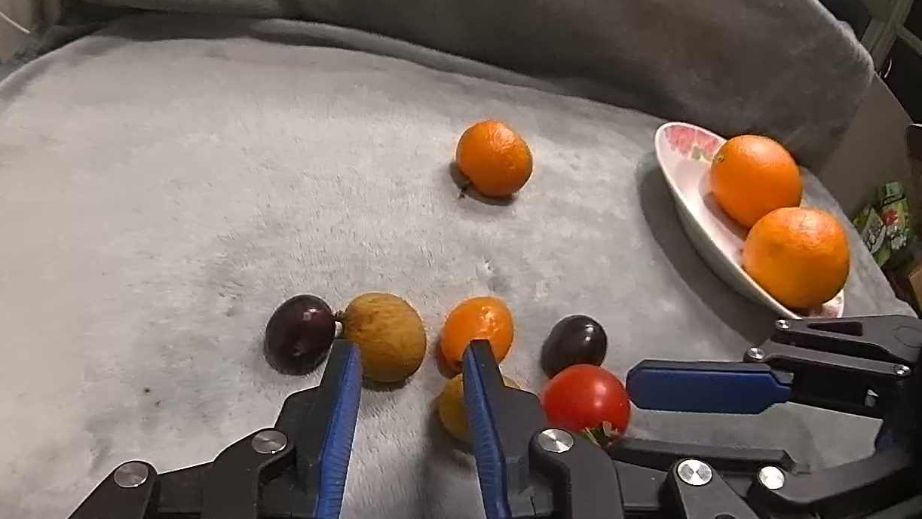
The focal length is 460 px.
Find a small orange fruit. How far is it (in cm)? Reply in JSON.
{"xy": [754, 173], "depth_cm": 24.0}
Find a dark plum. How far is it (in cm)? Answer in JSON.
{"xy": [301, 327], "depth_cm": 13.4}
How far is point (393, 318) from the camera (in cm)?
13.9
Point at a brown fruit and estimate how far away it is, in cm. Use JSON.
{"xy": [381, 323], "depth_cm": 13.7}
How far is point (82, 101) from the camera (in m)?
0.194
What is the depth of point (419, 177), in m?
0.217
